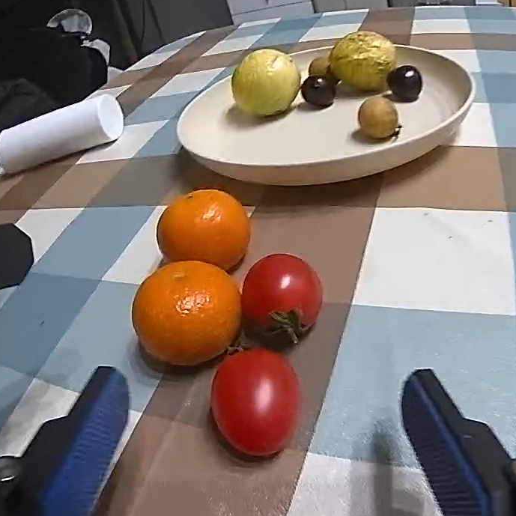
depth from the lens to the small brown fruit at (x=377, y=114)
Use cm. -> 25.2 cm.
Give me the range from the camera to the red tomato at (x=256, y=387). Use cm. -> 13.4 cm.
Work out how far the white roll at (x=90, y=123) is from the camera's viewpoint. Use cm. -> 35.9 cm.
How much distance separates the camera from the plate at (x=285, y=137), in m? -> 0.297 m.
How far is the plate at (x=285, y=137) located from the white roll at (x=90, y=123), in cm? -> 17.7 cm.
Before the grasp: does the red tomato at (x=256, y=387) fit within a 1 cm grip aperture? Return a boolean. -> False
